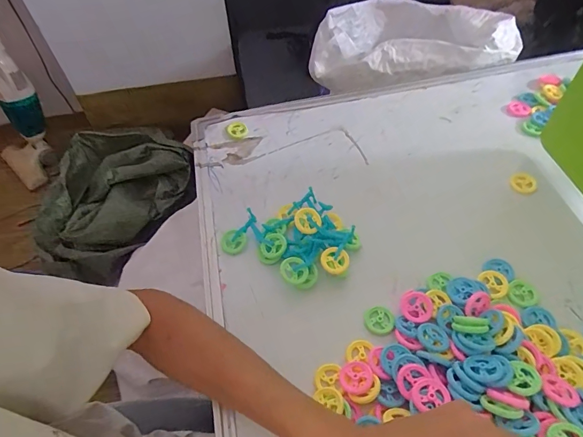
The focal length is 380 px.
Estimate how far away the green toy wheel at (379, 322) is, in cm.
38.3
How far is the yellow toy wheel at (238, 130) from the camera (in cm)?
57.3
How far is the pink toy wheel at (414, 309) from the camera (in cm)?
37.7
